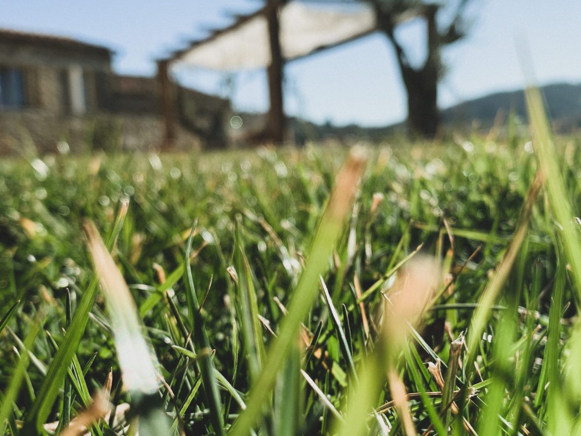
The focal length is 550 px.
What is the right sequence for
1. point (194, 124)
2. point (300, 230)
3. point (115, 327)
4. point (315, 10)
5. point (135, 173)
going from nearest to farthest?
1. point (115, 327)
2. point (300, 230)
3. point (135, 173)
4. point (315, 10)
5. point (194, 124)

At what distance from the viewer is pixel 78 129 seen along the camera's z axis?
56.6ft

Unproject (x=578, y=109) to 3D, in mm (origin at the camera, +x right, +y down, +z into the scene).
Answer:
(27654, -10459, 52350)

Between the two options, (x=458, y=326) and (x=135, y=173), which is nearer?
(x=458, y=326)

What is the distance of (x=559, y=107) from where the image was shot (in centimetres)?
5332

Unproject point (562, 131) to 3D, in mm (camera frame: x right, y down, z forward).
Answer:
(2706, -863, 5432)

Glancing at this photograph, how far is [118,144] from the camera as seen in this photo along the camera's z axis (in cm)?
360

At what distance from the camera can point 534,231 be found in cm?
87

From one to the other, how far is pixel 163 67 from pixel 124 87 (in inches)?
372

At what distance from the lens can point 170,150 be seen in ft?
23.2

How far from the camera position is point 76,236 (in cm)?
118

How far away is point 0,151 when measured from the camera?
49.5ft

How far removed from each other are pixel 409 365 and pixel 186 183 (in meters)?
1.49

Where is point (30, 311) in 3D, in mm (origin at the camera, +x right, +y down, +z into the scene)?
(-402, 144, 863)

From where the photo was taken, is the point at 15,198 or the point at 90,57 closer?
the point at 15,198

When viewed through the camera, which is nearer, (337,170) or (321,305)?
(321,305)

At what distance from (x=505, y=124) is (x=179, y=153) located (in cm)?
344

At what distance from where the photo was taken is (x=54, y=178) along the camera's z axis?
193cm

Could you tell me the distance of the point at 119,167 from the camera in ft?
8.07

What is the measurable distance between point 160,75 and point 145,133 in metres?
7.72

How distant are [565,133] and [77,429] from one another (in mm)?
5408

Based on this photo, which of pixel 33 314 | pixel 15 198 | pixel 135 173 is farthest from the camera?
pixel 135 173

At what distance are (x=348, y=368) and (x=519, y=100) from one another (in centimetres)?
3898
